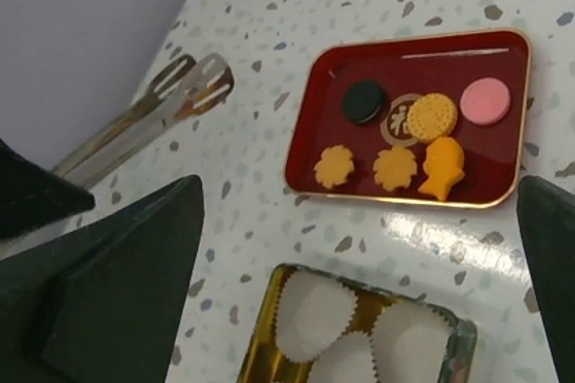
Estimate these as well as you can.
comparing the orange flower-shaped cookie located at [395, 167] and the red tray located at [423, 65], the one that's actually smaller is the orange flower-shaped cookie.
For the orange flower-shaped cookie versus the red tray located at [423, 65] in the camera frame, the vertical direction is down.
